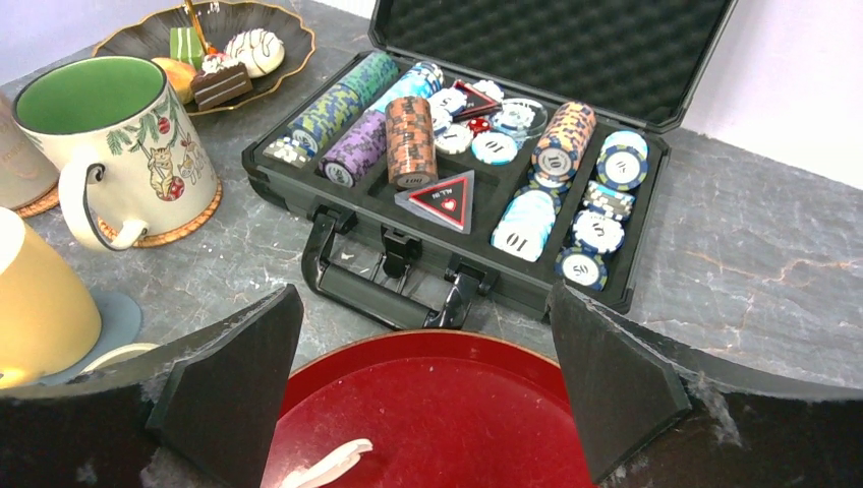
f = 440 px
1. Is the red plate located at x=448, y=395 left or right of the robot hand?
right
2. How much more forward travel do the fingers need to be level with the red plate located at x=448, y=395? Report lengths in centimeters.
roughly 2.9 centimeters
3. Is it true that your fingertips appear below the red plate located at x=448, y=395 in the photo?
no
